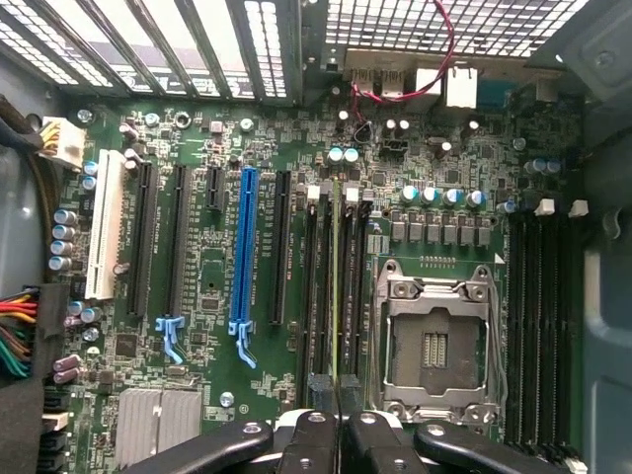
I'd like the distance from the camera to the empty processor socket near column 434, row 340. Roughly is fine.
That's 9 inches.
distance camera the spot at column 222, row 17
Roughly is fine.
That's 6 inches.
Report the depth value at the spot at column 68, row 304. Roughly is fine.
Close to 9 inches.
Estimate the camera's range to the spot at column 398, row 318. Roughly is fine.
About 9 inches.
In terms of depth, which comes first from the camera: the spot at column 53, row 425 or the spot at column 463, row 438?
The spot at column 463, row 438 is closer to the camera.
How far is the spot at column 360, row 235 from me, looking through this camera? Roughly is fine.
9 inches from the camera.
